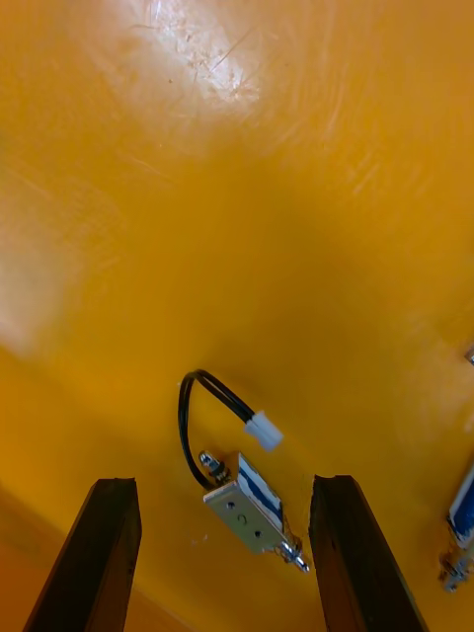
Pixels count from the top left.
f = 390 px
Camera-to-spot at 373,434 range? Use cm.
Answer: Roughly 12.8 cm.
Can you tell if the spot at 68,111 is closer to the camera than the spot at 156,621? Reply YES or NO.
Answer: YES.
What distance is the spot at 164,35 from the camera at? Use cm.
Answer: Roughly 9.4 cm.
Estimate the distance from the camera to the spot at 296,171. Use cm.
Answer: Roughly 10.3 cm.
